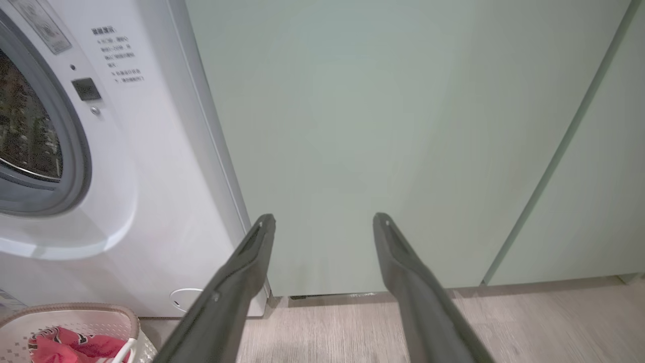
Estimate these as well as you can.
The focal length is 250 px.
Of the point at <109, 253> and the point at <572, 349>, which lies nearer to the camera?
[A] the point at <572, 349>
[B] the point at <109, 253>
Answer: [B] the point at <109, 253>
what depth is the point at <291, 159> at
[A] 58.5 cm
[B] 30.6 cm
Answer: [B] 30.6 cm
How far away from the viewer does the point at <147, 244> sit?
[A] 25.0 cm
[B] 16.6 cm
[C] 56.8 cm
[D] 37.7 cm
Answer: [D] 37.7 cm
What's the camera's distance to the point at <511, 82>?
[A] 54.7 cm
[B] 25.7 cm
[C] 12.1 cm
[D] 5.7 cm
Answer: [B] 25.7 cm
